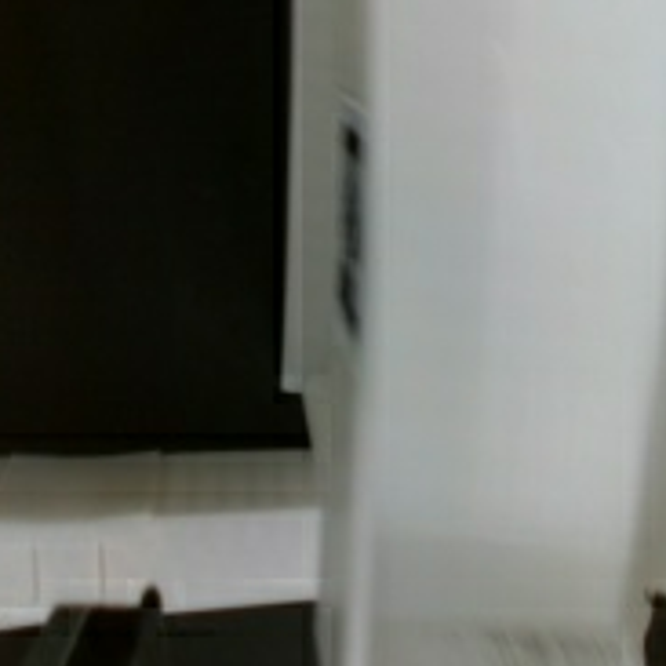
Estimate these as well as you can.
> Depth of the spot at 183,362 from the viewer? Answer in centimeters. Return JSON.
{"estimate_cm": 21.4}
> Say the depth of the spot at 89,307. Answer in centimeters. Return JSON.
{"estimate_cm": 20.6}
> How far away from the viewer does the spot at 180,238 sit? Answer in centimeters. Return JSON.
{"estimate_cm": 20.7}
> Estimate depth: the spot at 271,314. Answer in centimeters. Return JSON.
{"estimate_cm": 21.6}
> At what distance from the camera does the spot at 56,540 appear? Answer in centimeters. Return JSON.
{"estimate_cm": 18.5}
